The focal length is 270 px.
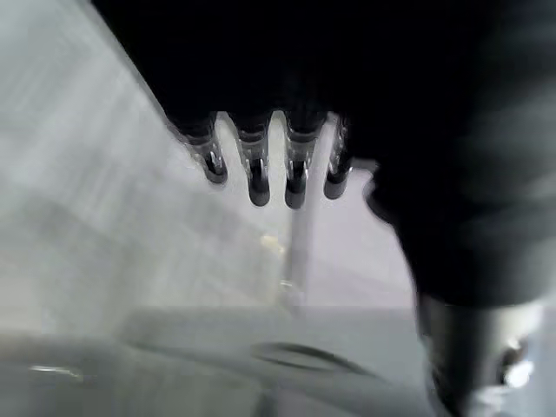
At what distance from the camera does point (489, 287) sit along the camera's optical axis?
0.059 meters

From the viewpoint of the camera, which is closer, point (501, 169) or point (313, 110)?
point (501, 169)

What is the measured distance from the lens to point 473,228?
54 mm

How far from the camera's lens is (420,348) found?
253 millimetres

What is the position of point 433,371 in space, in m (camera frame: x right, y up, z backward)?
(0.045, -0.045, -0.083)

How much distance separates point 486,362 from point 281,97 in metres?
0.085

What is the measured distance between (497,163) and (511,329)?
40 millimetres

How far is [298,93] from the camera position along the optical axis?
0.217ft

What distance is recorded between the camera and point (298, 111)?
74 mm

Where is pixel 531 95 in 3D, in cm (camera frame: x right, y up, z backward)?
(3.6, 1.9, -4.0)

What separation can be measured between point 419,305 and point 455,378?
2.3 centimetres

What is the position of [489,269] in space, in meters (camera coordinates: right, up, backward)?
(0.043, -0.010, -0.057)

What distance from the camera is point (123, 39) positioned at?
5.5 centimetres

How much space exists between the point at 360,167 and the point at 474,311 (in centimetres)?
4.3

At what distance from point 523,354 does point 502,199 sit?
43 millimetres

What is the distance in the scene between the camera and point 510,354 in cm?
6.6

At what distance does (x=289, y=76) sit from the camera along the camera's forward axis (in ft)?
0.204

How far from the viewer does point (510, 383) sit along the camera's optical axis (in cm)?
6.9
